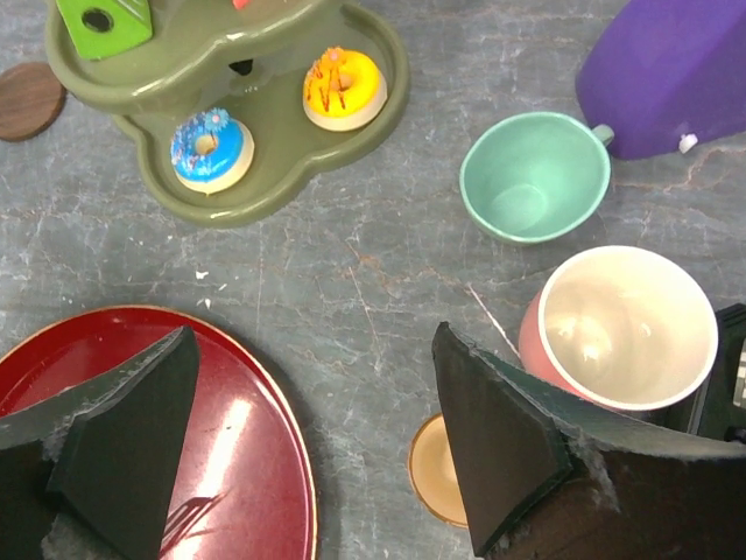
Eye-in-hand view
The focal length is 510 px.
**If the gripper were lined up over the blue-iced sprinkle donut but meant to reach the mug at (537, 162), which way should it shift in the image, right or left?**
Right

**If the blue-iced sprinkle donut tows the mug behind it, which way is the pair heading in the image, left or right?**
Left

**If a printed copy of the photo were rotated by 180 degrees once, where would the plate at (241, 512) be, left or right?**
Right

